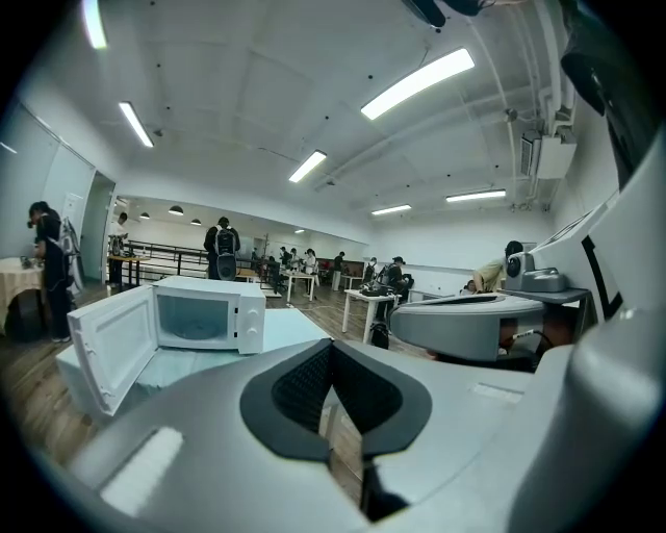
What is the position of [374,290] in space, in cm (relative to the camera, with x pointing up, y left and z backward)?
(-44.4, -65.4, -243.2)

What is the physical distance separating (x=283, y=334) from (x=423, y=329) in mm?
843

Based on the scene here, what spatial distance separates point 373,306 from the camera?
2.217 metres

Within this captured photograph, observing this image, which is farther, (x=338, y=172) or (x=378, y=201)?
(x=378, y=201)

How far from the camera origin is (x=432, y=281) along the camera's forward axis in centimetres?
417.1

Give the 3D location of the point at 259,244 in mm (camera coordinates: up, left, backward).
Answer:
(620, 2378, -4786)

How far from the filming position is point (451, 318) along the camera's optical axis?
7.4 centimetres

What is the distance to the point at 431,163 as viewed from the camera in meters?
2.571

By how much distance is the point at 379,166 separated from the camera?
3.089 metres

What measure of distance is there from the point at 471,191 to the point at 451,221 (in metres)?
1.149

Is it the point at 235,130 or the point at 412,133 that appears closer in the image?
the point at 412,133

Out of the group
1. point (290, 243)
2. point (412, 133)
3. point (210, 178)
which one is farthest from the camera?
point (290, 243)

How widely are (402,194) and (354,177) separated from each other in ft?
4.687

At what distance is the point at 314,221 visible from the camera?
4.794m

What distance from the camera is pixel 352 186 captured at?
13.672 ft

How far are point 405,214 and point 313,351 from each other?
5.735m

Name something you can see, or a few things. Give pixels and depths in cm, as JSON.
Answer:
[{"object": "microwave", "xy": [200, 312], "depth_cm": 60.6}]

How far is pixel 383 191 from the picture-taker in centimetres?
404.8
